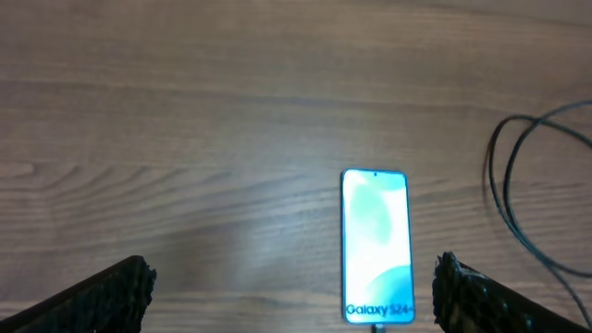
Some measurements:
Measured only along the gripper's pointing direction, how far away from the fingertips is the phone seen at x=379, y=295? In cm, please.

about 14.5 cm

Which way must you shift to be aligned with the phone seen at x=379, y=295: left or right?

right

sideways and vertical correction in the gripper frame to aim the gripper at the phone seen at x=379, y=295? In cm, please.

8.4 cm right, 17.8 cm down

